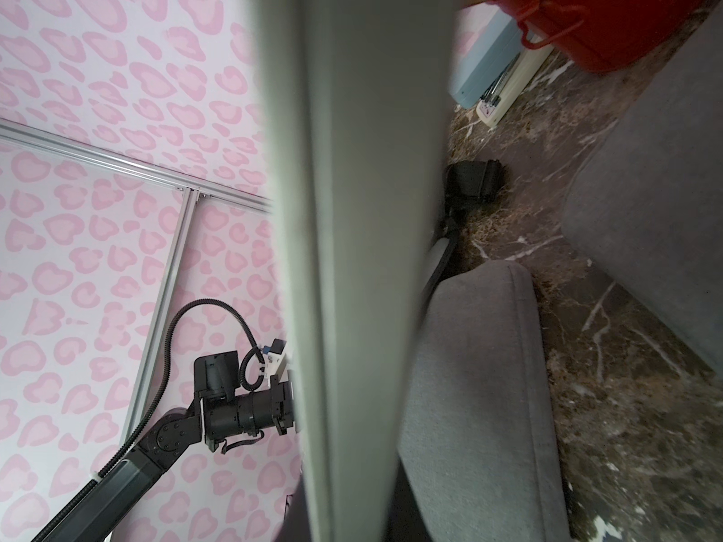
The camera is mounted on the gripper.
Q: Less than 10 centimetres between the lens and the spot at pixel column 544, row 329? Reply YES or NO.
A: NO
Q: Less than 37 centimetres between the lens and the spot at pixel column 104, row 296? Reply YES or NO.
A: NO
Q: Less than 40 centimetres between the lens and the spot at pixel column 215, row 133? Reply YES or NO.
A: NO
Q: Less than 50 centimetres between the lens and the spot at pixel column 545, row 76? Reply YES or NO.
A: YES
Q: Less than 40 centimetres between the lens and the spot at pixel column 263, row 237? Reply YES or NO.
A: NO
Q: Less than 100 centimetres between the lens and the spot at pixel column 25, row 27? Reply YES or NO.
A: YES
